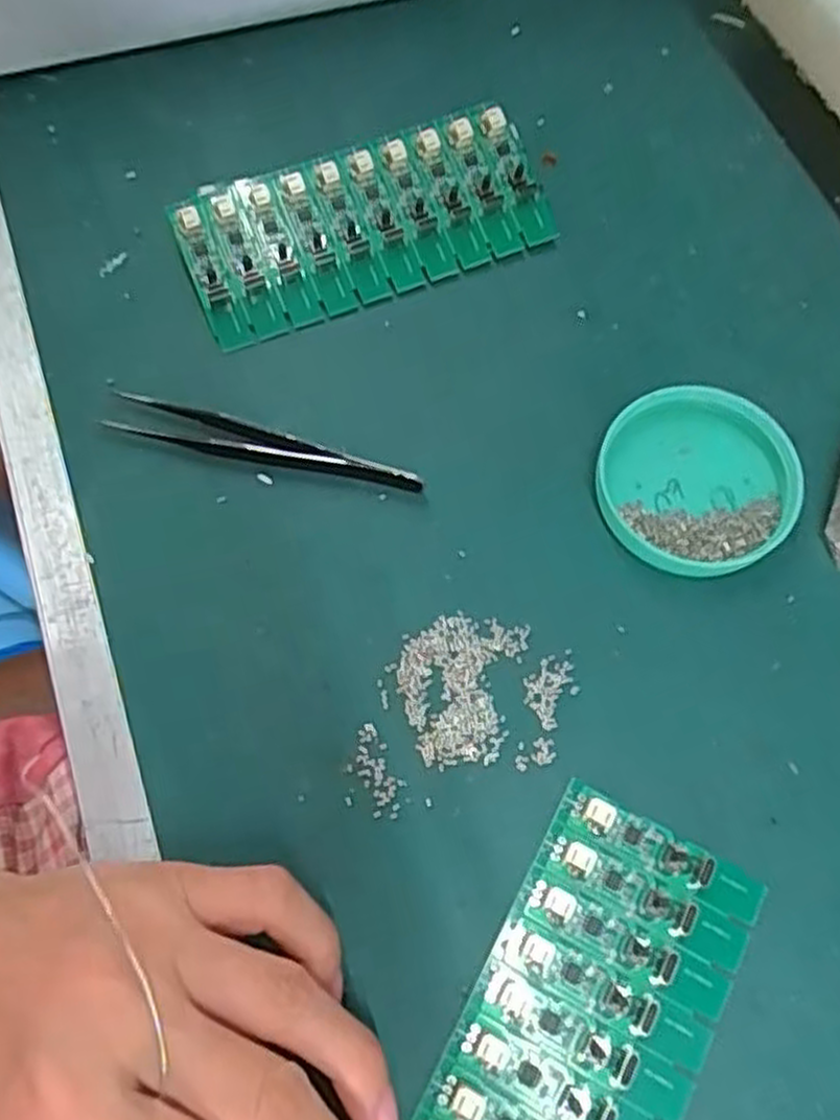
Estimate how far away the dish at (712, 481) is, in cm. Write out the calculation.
Edge pixels: (594, 481), (804, 481)
Actual size parallel to the image plane ≈ 7.3 cm
Size in the image = 804 − 594 = 210 px
Focal length ≈ 820 px
Distance from the camera = focal length × actual size / size in the image = 820 × 7.3 / 210 = 28.5 cm
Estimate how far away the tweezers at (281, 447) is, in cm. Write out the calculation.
Edge pixels: (118, 398), (419, 478)
Actual size parallel to the image plane ≈ 11.0 cm
Size in the image = √((419 − 118)² + (478 − 398)²) = 311 px
Distance from the camera = focal length × actual size / size in the image = 820 × 11.0 / 311 = 29.0 cm
